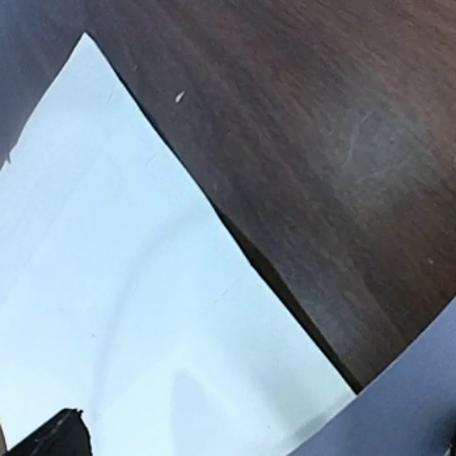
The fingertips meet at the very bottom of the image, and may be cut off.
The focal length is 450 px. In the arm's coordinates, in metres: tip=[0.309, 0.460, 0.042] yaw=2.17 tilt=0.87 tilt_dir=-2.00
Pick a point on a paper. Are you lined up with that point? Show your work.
Paper: at (115, 305)
Going straight down, the gripper lands at: (316, 426)
Error right in the picture ≈ -0.084 m
Error up in the picture ≈ 0.037 m
Picture right, in the arm's axes = (cos(yaw), sin(yaw)) = (cos(2.17), sin(2.17)) = (-0.564, 0.826)
Picture up, in the arm's axes = (-sin(yaw), cos(yaw)) = (-0.826, -0.564)
Move = error right * picture right + error up * picture up = -0.084 * (-0.564, 0.826) + 0.037 * (-0.826, -0.564) = (0.017, -0.090) m
New position = tip + move = (0.309, 0.460) + (0.017, -0.090) = (0.326, 0.370) m
Length of the move = sqrt(0.017^2 + (-0.090)^2) = 0.092 m
Lined up (within 0.02 m)? 0.092 >= 0.02, so no
